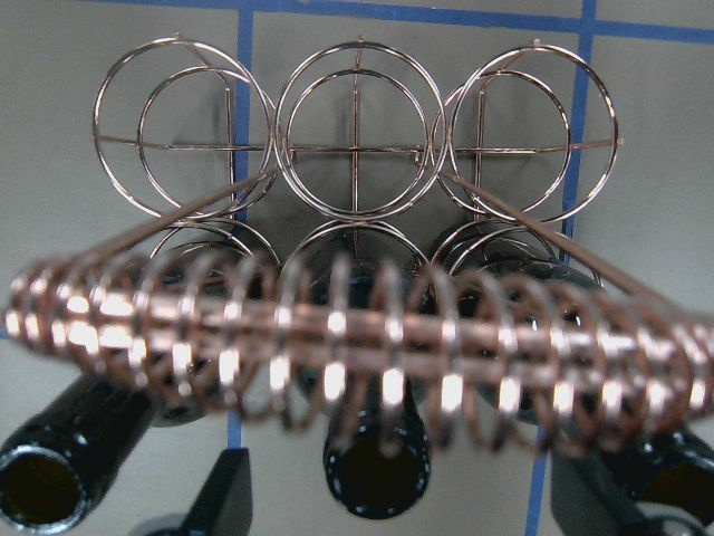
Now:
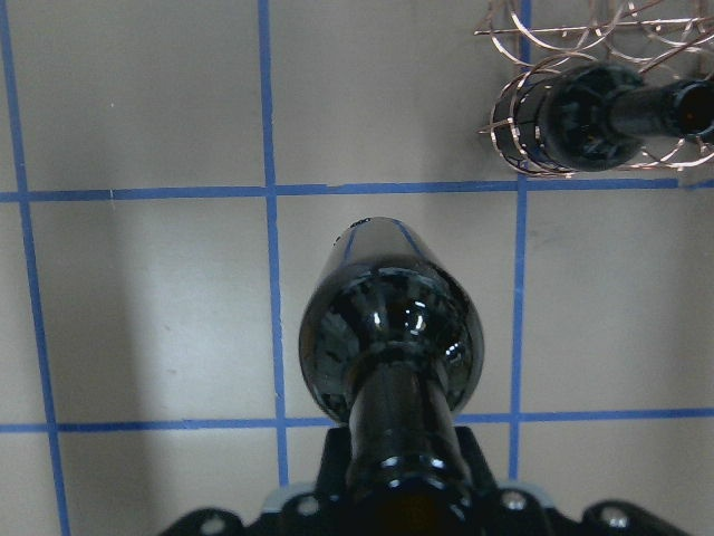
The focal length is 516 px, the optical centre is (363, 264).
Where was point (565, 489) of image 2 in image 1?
out of view
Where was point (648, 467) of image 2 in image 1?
out of view
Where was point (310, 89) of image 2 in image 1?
out of view
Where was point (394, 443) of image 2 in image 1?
moved
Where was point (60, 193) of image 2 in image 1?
out of view
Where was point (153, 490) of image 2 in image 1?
out of view
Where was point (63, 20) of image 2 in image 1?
out of view
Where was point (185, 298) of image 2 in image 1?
out of view
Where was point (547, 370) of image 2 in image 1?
out of view
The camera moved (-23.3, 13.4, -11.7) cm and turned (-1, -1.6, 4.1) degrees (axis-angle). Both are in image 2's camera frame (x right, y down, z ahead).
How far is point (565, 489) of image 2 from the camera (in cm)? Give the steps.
In image 1: out of view, so can't triangulate
Estimated depth ≈ 55.3 cm
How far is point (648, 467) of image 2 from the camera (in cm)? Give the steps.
In image 1: out of view, so can't triangulate
Estimated depth ≈ 55.0 cm
